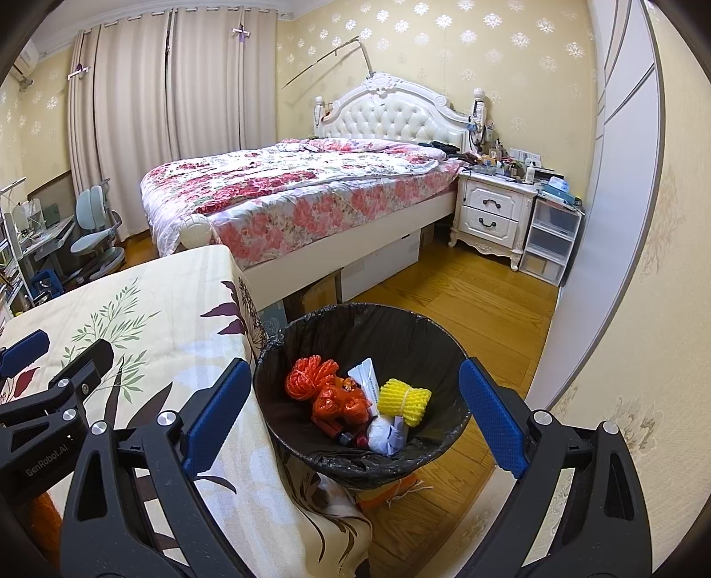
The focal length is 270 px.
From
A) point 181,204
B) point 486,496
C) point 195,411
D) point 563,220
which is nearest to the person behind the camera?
point 195,411

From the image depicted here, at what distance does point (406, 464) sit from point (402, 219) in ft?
4.138

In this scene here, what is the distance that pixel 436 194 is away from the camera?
4.940ft

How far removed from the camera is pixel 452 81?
162.5cm

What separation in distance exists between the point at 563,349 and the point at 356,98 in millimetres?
2649

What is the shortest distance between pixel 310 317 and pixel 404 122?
221.4 centimetres

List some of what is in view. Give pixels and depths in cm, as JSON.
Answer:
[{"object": "black-lined round bin", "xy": [311, 325], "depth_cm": 40.5}]

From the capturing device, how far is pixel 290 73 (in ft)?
8.394

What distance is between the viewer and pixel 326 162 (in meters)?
1.238

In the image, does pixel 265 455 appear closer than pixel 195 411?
No

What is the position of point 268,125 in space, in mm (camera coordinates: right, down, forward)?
(-1068, -1959, 2785)

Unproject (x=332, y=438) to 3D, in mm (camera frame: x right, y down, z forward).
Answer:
(-32, 202, 327)

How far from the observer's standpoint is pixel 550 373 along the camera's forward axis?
2.013ft

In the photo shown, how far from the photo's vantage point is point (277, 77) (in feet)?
8.428

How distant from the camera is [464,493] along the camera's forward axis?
1.923 ft

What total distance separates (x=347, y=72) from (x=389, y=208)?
2101mm

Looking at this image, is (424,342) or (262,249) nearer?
(424,342)

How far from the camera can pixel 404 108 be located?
1.953 meters
